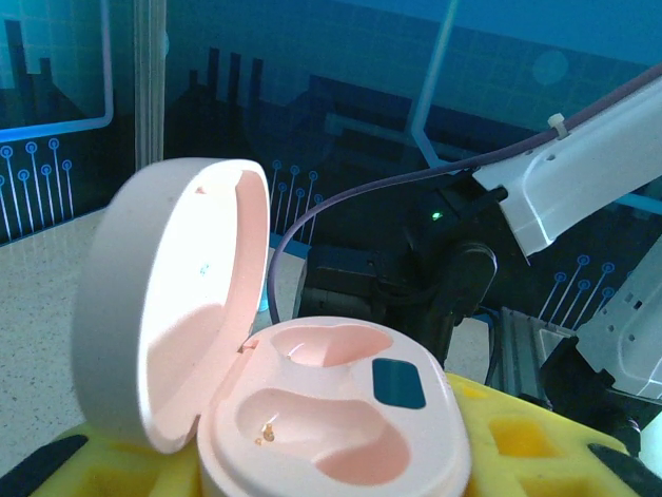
Am I right that the spot at pixel (334, 344) is closer to the camera than the charging case at (329, 405), or not? Answer in JSON.
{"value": false}

Tell me the distance from the viewpoint to the spot at pixel (361, 444). I need it in mm. Answer in JSON.
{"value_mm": 67}

Tell me which of the spot at pixel (167, 471) and the spot at pixel (493, 208) sits nearer to the lens. Answer in JSON.
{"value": "spot at pixel (167, 471)"}

Let me know the depth of the spot at pixel (84, 82). I need it in mm. Answer in JSON.
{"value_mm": 656}

How distant is the spot at pixel (334, 344) from the charging case at (329, 405), in mm? Answer in JSON.
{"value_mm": 27}

depth from camera for the spot at pixel (400, 411)
I need it in mm. Answer in JSON.
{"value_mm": 70}

